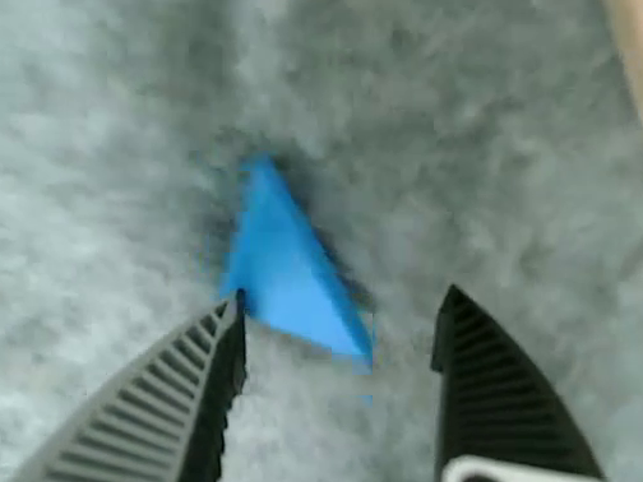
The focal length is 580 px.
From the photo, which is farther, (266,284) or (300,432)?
(300,432)

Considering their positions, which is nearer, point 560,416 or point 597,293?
point 560,416

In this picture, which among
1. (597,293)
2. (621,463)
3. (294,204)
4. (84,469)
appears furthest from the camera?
(621,463)

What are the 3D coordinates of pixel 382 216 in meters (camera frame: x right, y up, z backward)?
(0.011, 0.004, -0.104)

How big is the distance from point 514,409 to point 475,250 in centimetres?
3.2

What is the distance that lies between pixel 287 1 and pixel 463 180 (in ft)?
0.142

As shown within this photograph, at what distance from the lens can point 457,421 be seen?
0.293 ft

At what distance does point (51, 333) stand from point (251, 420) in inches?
1.92

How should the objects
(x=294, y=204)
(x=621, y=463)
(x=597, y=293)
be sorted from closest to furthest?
1. (x=294, y=204)
2. (x=597, y=293)
3. (x=621, y=463)

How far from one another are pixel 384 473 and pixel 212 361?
0.069 m

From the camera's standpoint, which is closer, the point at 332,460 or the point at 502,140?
the point at 502,140

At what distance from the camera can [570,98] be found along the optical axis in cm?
10.0

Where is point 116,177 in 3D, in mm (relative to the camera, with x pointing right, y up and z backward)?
(-36, 11, -101)

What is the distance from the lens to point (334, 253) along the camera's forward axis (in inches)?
4.28

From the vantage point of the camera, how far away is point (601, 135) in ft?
0.340

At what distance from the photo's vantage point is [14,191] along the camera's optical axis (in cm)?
10.3

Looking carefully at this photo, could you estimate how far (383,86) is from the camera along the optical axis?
0.092m

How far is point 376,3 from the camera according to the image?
3.39 inches

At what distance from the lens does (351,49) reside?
0.089 m

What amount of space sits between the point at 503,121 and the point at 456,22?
0.069ft

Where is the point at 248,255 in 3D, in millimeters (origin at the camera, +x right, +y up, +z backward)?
(-14, -3, -107)

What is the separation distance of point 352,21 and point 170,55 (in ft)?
0.096

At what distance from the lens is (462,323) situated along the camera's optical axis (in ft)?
0.359
